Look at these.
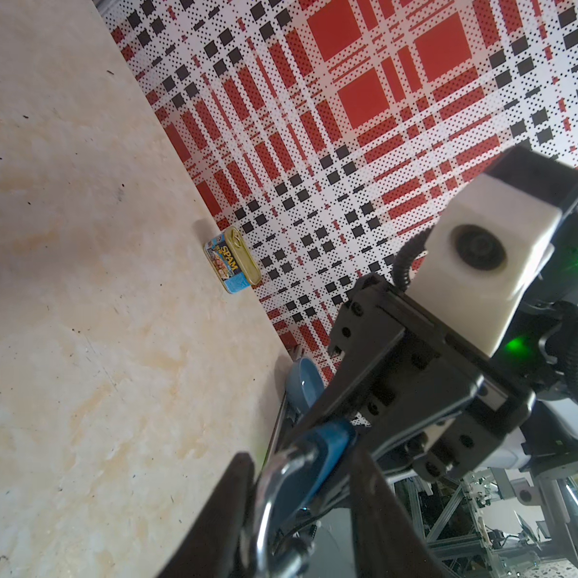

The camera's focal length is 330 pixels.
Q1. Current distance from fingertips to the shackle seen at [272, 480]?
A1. 0.5 inches

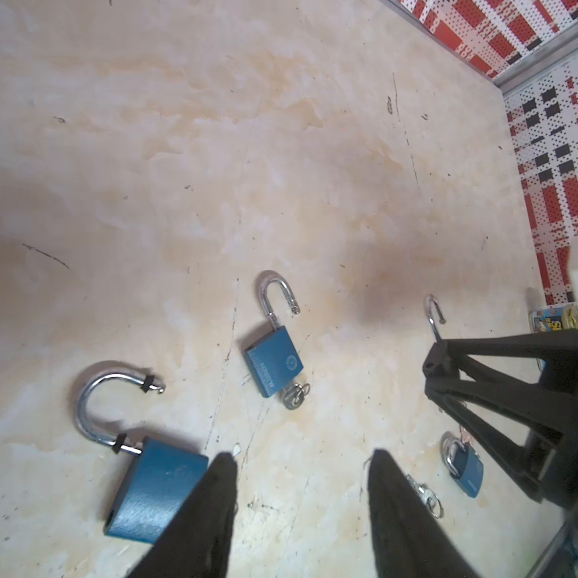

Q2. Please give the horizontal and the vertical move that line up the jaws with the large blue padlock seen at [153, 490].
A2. 3.1 inches left and 3.2 inches down

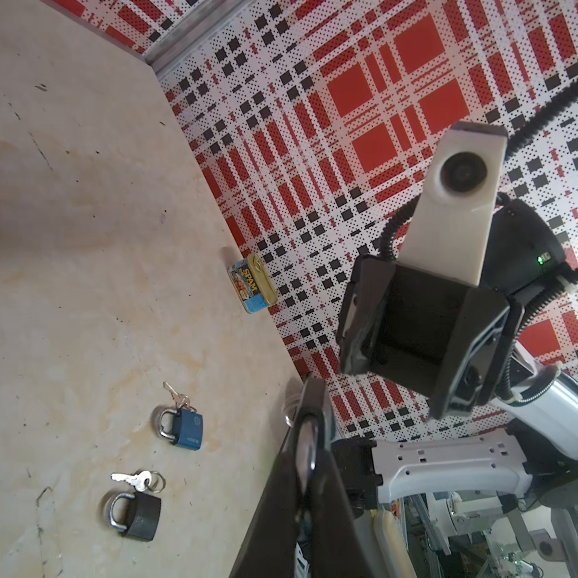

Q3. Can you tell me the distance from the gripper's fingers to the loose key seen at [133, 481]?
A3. 11.3 inches

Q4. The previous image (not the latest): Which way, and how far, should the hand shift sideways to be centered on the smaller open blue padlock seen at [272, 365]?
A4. 0.7 inches left

